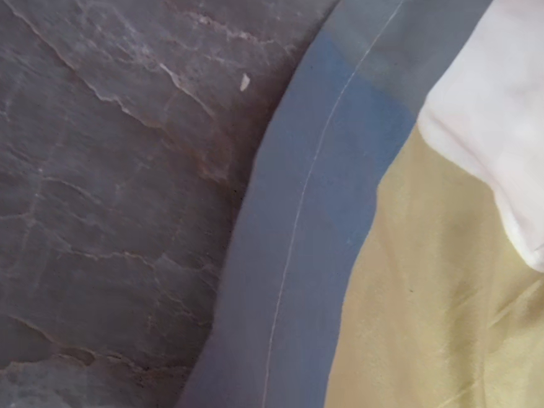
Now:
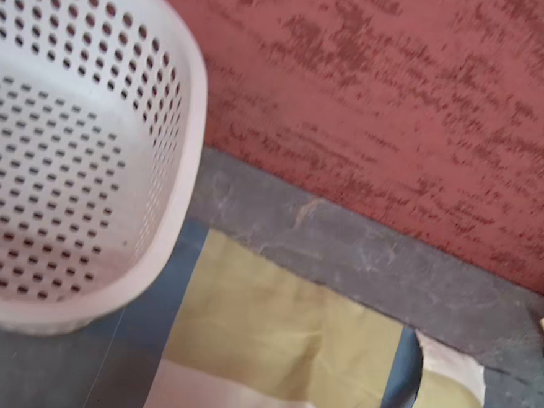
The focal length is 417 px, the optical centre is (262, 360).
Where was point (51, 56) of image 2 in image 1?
out of view
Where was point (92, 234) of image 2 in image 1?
out of view
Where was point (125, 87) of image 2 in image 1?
out of view
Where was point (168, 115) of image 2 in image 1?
out of view
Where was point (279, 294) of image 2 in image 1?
out of view
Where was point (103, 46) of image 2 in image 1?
out of view
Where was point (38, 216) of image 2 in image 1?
out of view
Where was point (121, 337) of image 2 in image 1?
out of view
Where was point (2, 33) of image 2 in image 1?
out of view
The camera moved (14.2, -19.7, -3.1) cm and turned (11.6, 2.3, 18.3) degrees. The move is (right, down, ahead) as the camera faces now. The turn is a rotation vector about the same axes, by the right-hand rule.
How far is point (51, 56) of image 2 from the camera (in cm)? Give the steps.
Match in image 1: out of view, so can't triangulate
Depth by eye ≈ 31.6 cm
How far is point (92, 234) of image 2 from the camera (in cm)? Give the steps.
Match in image 1: out of view, so can't triangulate
Depth by eye ≈ 30.5 cm
